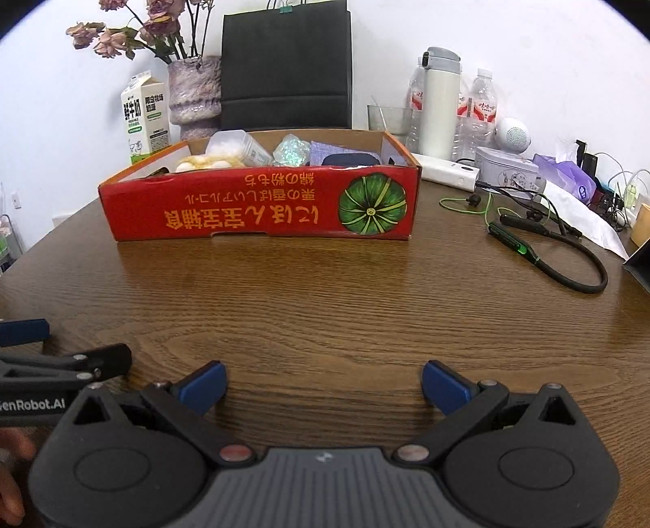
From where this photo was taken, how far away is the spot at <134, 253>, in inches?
10.5 inches.

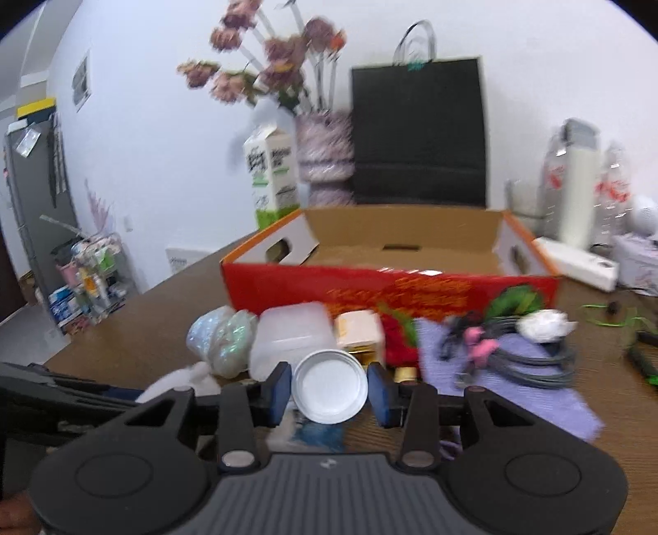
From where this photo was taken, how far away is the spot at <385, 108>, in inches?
18.5 inches.

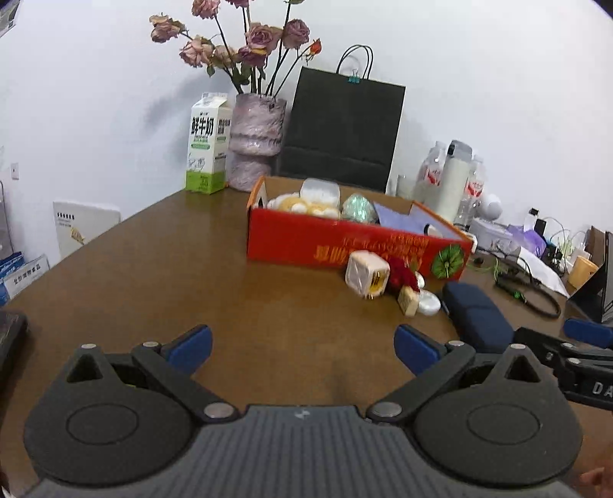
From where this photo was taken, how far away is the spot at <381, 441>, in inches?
1.9 inches.

